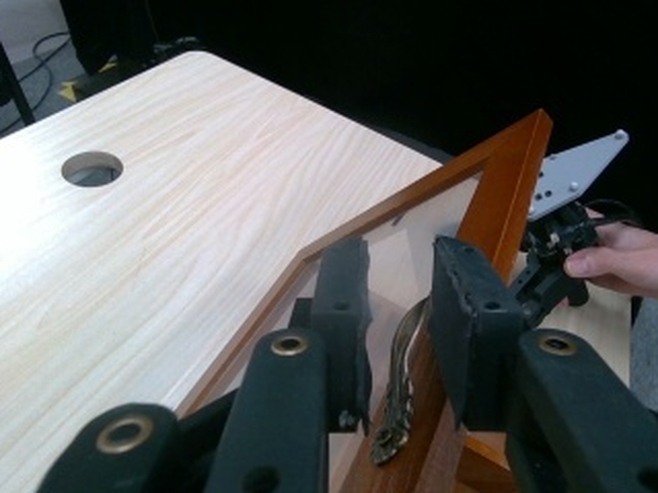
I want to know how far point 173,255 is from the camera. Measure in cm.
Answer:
37.9 cm.
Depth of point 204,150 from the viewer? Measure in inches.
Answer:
18.5 in.
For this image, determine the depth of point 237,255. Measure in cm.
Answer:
39.2 cm.
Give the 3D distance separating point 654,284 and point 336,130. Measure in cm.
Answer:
36.6 cm.
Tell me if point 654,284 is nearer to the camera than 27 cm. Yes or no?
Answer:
No.
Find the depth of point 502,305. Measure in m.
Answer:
0.075 m.
